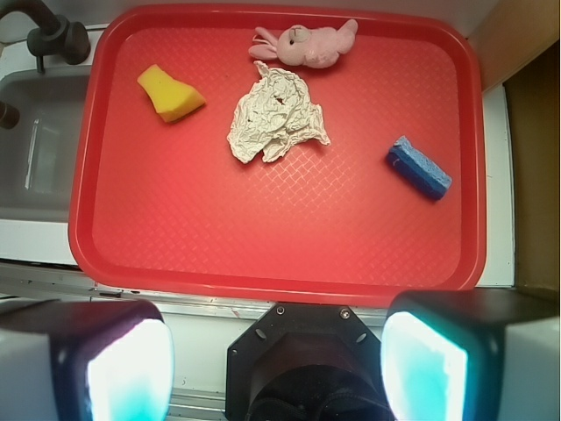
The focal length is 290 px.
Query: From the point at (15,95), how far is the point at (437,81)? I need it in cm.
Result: 49.6 cm
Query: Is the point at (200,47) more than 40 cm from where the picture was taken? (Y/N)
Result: N
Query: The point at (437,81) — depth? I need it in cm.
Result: 29.5 cm
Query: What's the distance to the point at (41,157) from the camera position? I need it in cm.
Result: 33.2 cm
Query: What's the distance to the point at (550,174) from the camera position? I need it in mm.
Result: 246 mm
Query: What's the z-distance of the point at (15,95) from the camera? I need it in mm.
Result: 326 mm
